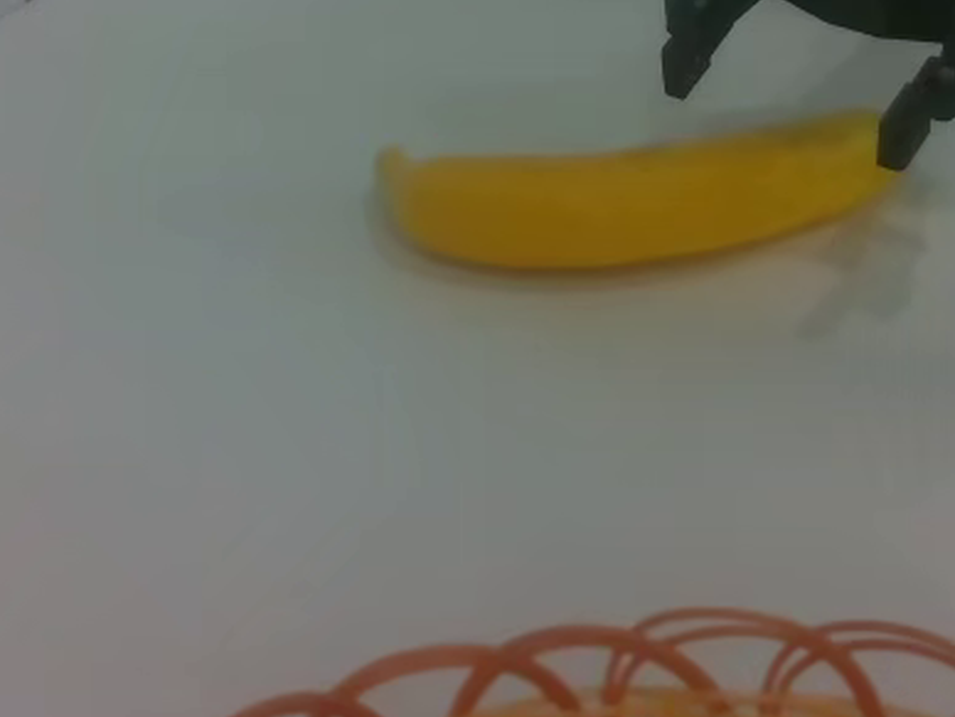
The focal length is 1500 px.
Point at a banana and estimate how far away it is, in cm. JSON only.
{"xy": [744, 188], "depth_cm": 48.0}
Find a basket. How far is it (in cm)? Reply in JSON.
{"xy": [651, 681], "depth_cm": 32.6}
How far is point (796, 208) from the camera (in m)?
0.486
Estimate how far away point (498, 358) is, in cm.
44.2
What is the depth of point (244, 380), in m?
0.440
